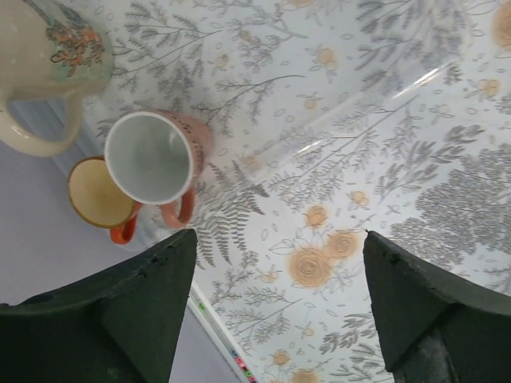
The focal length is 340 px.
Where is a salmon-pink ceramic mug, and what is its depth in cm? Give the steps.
Position in the image: (160, 141)
Edge pixels: (104, 148), (197, 177)
Apparent size = √((197 - 104)² + (177 - 148)²) = 97 px
True size ≈ 7.2 cm
Distance = focal length × true size / apparent size = 340 × 7.2 / 97 = 25.2 cm
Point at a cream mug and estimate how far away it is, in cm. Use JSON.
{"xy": [25, 52], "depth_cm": 22.2}
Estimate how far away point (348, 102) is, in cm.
30.8
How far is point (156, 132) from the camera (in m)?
0.275
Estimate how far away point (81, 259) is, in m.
0.309
